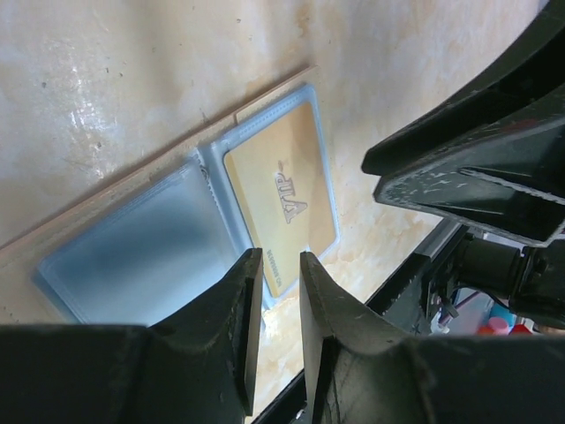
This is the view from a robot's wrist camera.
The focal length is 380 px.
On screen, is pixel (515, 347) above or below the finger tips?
Below
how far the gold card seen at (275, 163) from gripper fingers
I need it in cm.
Approximately 5.1 centimetres
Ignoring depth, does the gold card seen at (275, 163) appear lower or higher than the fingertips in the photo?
Higher
